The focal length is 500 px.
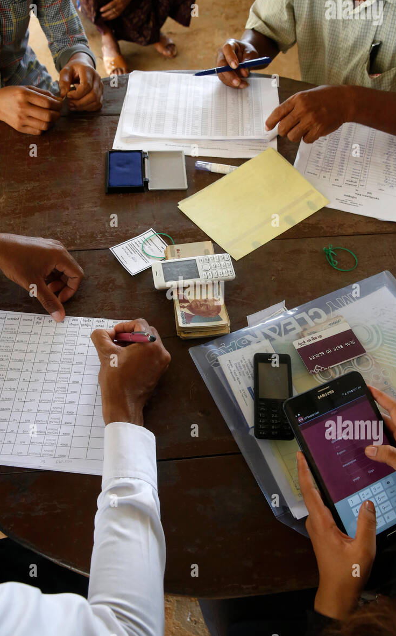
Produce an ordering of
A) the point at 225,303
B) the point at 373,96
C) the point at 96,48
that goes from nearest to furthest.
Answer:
the point at 225,303 < the point at 373,96 < the point at 96,48

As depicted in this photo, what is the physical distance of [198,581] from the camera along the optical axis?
756mm

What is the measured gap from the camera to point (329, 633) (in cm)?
77

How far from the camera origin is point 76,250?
1.09m

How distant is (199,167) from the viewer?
1222 millimetres

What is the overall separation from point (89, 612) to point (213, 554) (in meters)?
0.20

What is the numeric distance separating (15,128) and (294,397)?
3.29ft

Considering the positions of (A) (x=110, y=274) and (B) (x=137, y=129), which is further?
(B) (x=137, y=129)

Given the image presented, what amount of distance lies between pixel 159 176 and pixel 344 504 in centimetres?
83

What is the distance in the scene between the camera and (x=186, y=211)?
1153 mm

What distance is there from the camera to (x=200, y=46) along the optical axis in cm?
295

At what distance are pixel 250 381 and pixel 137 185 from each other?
557 mm

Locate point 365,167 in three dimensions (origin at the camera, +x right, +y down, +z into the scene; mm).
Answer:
(415, -373, 1229)

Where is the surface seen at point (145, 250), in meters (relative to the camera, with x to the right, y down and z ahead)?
(-0.12, -0.15, 1.09)

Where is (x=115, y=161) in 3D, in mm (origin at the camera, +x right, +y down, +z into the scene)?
(-203, -386, 1221)

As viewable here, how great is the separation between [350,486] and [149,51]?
285 cm

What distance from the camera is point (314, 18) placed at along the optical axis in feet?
4.94

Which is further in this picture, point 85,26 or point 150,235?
point 85,26

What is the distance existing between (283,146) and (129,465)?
88 centimetres

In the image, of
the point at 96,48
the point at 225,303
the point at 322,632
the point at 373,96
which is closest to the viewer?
the point at 322,632

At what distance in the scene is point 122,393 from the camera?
0.87m

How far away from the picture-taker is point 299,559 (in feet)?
2.55
